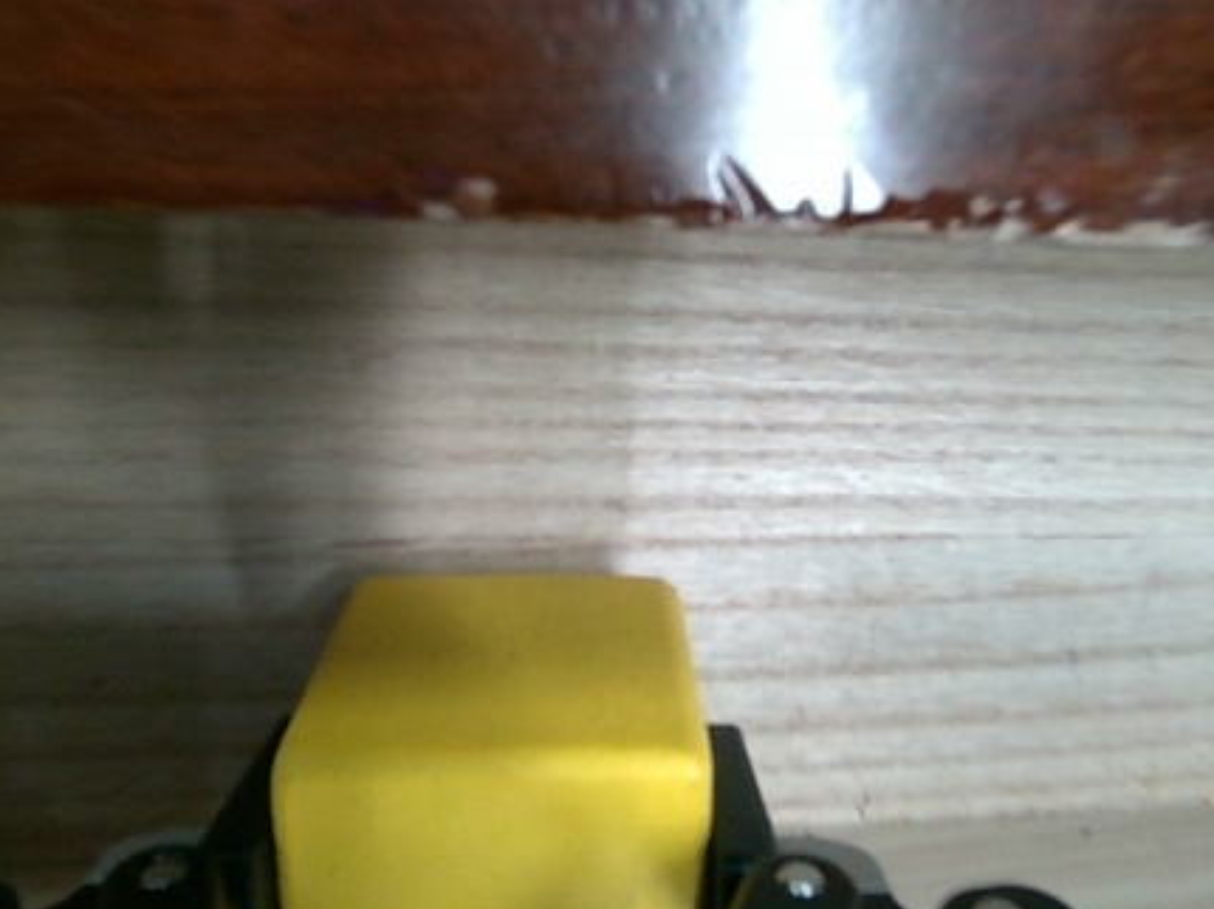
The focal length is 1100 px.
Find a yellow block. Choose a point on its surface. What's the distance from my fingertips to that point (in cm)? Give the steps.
Where the fingertips would meet: at (516, 783), depth ≈ 16.4 cm
Yellow block: at (492, 794), depth ≈ 11.8 cm
Forward = object depth − fingertip depth = 11.8 − 16.4 = -4.6 cm
Right of the fingertips ≈ 0.0 cm
Down from the fingertips ≈ -1.6 cm
Straight-line distance = √(forward² + right² + down²) = √((-4.6)² + 0.0² + (-1.6)²) = 4.9 cm
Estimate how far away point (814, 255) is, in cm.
17.5
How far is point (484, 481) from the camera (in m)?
0.174
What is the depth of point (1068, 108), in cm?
9.0
